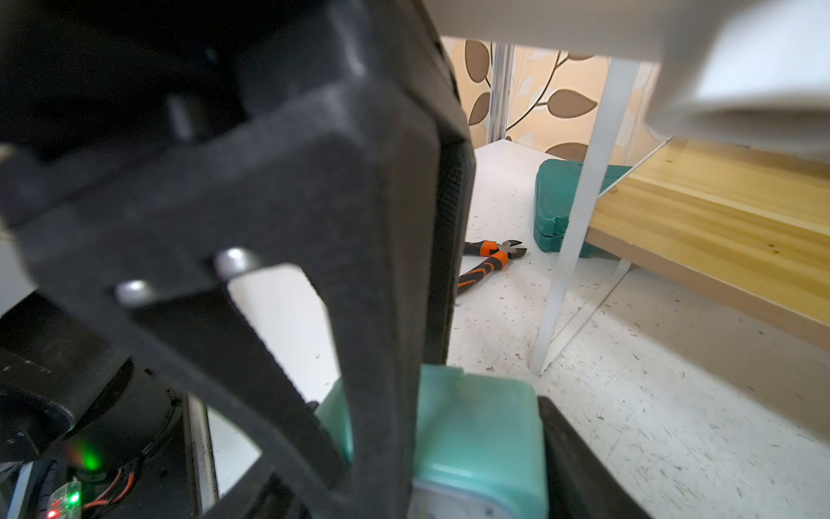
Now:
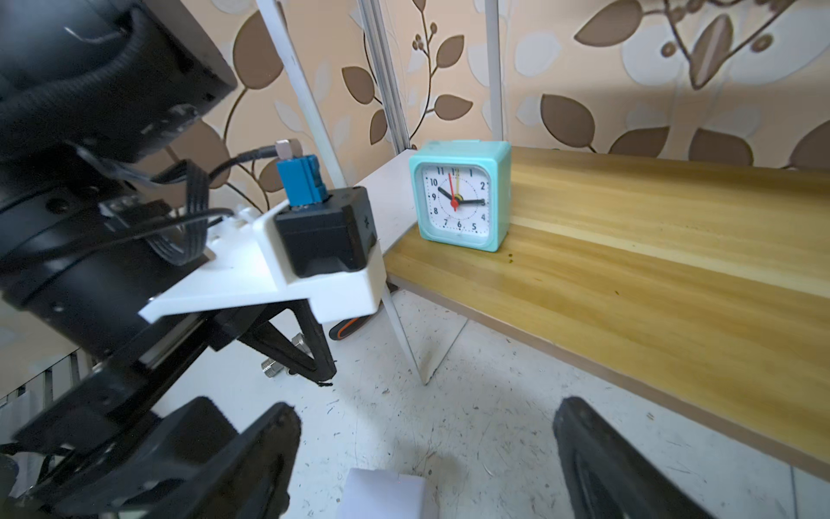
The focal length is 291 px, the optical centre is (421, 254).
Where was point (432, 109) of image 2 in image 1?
[545, 103]
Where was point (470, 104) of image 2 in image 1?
[593, 105]
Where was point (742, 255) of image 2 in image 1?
out of view
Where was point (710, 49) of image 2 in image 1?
out of view
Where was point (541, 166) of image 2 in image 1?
[757, 164]
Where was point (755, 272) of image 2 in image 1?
out of view
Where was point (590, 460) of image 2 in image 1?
on the gripper
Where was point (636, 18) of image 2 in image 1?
out of view
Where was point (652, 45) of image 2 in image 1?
out of view
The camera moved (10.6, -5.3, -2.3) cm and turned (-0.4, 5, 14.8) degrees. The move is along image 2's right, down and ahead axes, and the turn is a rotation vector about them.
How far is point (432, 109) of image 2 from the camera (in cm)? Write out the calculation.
Match in image 1: (545, 103)
Lens distortion: small, but non-square pixels can throw off triangulation
Depth ≈ 69.7 cm
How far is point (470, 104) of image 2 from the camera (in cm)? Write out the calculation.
Match in image 1: (593, 105)
Lens distortion: small, but non-square pixels can throw off triangulation
Depth ≈ 62.8 cm
